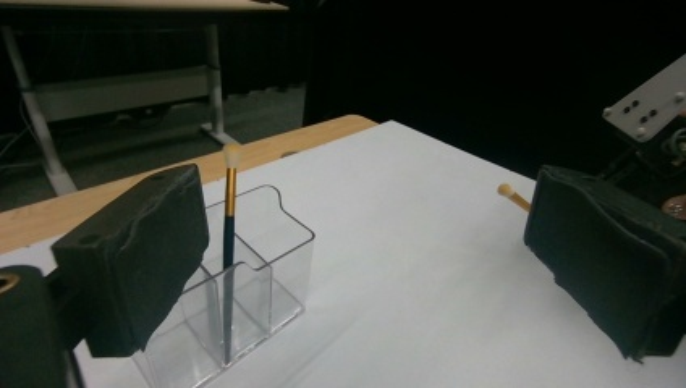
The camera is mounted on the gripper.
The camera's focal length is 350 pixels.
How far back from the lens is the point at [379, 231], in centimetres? 41.8 centimetres
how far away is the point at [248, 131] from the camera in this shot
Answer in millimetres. 2098 millimetres
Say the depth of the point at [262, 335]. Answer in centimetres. 27.5 centimetres
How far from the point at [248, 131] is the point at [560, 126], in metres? 1.629 metres
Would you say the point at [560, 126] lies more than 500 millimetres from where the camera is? Yes
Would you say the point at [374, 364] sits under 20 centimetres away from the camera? No
